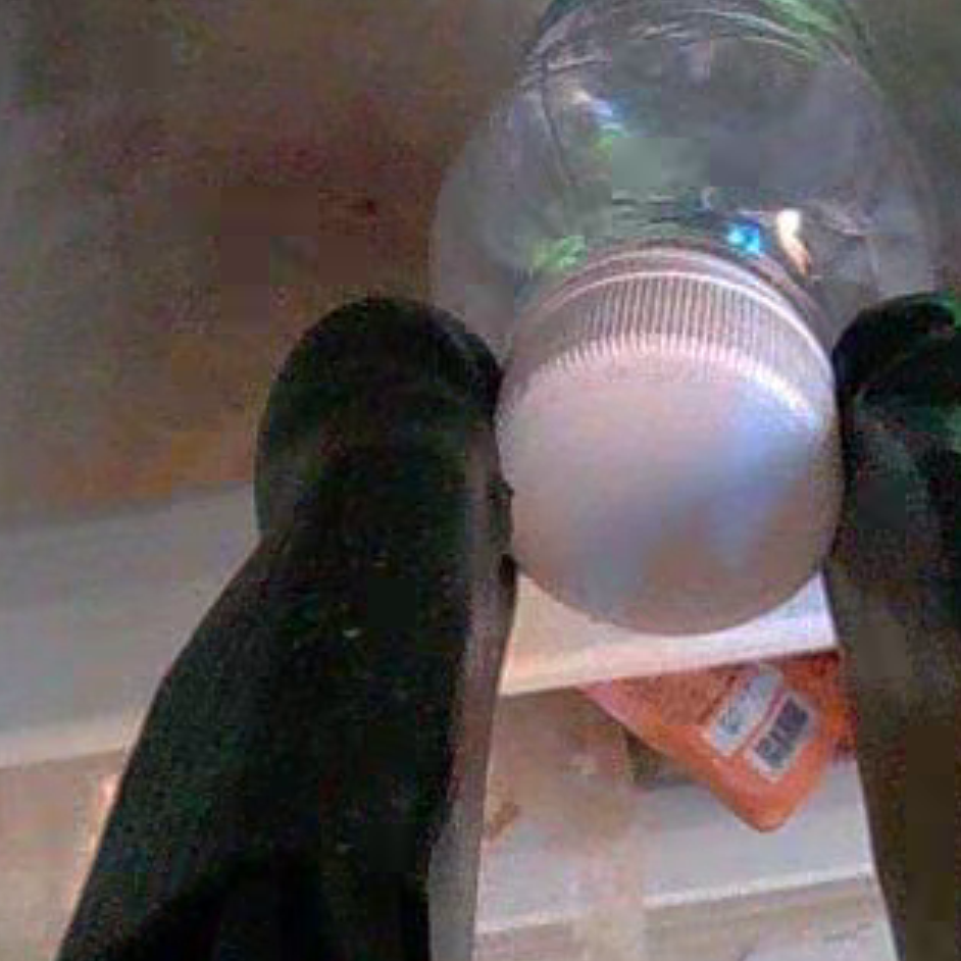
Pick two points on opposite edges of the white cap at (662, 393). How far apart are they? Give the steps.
True size ≈ 3.0 cm
Edges: (648, 245), (687, 632)
Size in the image = √((687 − 648)² + (632 − 245)²) = 389 px
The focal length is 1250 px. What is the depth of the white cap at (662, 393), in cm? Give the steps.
Distance = focal length × true size / size in the image = 1250 × 3.0 / 389 = 9.6 cm
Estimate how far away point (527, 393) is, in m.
0.088
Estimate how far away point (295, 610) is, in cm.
6.5
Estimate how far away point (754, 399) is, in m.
0.088
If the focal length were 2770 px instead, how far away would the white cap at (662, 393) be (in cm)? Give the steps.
Distance = focal length × true size / size in the image = 2770 × 3.0 / 389 = 21.4 cm
